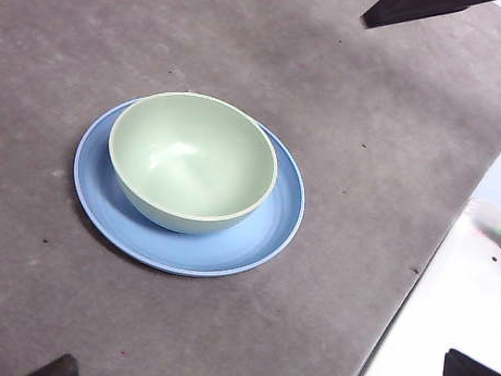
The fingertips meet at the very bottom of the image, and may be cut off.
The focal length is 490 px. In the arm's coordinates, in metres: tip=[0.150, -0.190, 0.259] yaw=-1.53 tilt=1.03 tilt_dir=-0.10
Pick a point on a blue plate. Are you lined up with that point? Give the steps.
Blue plate: at (264, 232)
Going straight down, the gripper lands: below the picture
Error right in the picture: about 0.052 m
Error up in the picture: about 0.230 m
Picture right, in the arm's axes = (cos(yaw), sin(yaw)) = (cos(-1.53), sin(-1.53)) = (0.041, -0.999)
Picture up, in the arm's axes = (-sin(yaw), cos(yaw)) = (0.999, 0.041)
Move = error right * picture right + error up * picture up = 0.052 * (0.041, -0.999) + 0.230 * (0.999, 0.041) = (0.232, -0.043) m
Goal = tip + move = (0.150, -0.190) + (0.232, -0.043) = (0.382, -0.233) m
Length of the move = sqrt(0.232^2 + (-0.043)^2) = 0.236 m
Lined up (within 0.02 m)? 0.236 >= 0.02, so no
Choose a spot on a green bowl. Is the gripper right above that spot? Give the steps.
Green bowl: at (193, 160)
Going straight down, the gripper lands: below the picture
Error right in the picture: about -0.018 m
Error up in the picture: about 0.298 m
Picture right, in the arm's axes = (cos(yaw), sin(yaw)) = (cos(-1.53), sin(-1.53)) = (0.041, -0.999)
Picture up, in the arm's axes = (-sin(yaw), cos(yaw)) = (0.999, 0.041)
Move = error right * picture right + error up * picture up = -0.018 * (0.041, -0.999) + 0.298 * (0.999, 0.041) = (0.297, 0.030) m
Goal = tip + move = (0.150, -0.190) + (0.297, 0.030) = (0.447, -0.160) m
Length of the move = sqrt(0.297^2 + 0.030^2) = 0.299 m
Lined up (within 0.02 m)? 0.299 >= 0.02, so no
